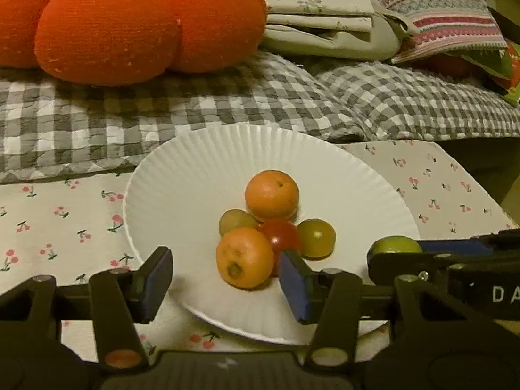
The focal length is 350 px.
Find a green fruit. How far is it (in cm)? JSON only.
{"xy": [315, 233], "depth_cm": 23.9}
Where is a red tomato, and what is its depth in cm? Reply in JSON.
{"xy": [281, 233], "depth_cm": 22.2}
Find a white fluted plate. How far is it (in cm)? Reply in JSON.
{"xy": [195, 178], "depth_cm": 27.6}
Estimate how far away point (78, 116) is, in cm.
28.9
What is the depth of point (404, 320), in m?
0.069
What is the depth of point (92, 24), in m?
0.249
